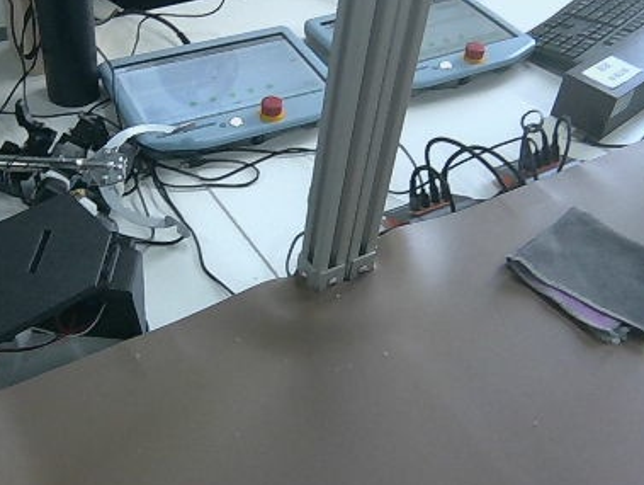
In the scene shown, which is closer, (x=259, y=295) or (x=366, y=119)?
(x=366, y=119)

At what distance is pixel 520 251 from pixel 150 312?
36.8cm

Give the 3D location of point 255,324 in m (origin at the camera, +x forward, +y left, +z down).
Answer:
(0.666, 0.056, 0.069)

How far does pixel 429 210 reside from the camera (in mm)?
910

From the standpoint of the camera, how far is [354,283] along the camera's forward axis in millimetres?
712

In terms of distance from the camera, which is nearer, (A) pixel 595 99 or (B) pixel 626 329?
(B) pixel 626 329

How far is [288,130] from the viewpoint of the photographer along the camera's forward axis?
1046 millimetres

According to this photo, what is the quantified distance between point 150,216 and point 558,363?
1.548 ft

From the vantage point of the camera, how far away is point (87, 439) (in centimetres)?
56.9

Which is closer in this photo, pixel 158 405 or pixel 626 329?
pixel 158 405

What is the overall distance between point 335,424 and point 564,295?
25.6 cm

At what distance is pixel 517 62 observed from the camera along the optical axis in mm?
1221

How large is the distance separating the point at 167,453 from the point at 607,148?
2.562 feet

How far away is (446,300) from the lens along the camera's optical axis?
0.71 m

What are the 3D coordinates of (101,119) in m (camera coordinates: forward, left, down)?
(0.953, 0.272, -0.151)

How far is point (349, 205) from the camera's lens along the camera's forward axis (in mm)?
646

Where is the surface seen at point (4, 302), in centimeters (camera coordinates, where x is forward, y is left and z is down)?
(62.4, 25.7, 4.8)

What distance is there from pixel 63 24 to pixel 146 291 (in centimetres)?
38.1

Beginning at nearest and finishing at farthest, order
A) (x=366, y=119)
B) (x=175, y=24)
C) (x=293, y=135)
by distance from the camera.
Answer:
(x=366, y=119) → (x=293, y=135) → (x=175, y=24)

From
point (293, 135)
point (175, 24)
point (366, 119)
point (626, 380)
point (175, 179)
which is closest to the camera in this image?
point (366, 119)

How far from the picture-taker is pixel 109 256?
0.68m

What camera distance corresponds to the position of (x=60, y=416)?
58.0 centimetres

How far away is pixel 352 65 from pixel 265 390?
25.7 cm
